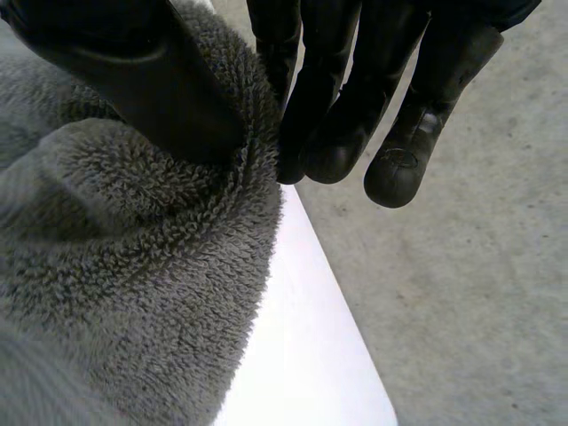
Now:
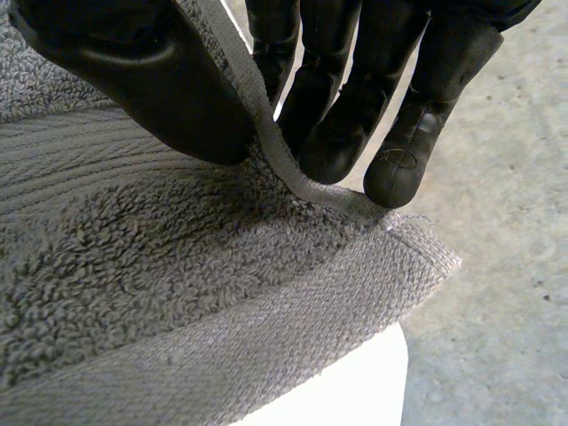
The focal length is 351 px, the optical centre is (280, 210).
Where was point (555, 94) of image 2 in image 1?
[518, 247]
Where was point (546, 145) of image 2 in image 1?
[512, 284]
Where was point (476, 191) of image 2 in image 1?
[458, 310]
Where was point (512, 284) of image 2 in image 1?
[487, 390]
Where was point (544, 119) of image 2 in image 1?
[510, 264]
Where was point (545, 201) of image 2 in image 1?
[512, 327]
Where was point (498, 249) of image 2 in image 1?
[475, 360]
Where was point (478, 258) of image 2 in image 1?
[460, 364]
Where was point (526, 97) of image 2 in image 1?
[497, 245]
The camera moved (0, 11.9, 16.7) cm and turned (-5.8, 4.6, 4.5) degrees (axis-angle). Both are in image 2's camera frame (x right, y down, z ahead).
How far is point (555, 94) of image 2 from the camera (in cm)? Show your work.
In image 1: (518, 247)
Lens distortion: small
Without the rotation = (518, 247) rotated by (5.8, -4.6, -4.5) degrees = (479, 194)
Shift in y = 194 - 94 = 100 px
Pixels from centre = 194 - 210 = -16 px
Depth = (focal length · move down - pixels from centre · move ahead) / shift = (351 · 11.9 - (-16) · 16.7) / 100 = (4176.9 - (-267.2)) / 100 = 4444.1 / 100 = 44.4 cm
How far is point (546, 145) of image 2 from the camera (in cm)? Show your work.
In image 1: (512, 284)
Lens distortion: small
Without the rotation = (512, 284) rotated by (5.8, -4.6, -4.5) degrees = (474, 229)
Shift in y = 229 - 145 = 84 px
Pixels from centre = 229 - 210 = 19 px
Depth = (focal length · move down - pixels from centre · move ahead) / shift = (351 · 11.9 - 19 · 16.7) / 84 = (4176.9 - 317.3) / 84 = 3859.6 / 84 = 45.9 cm
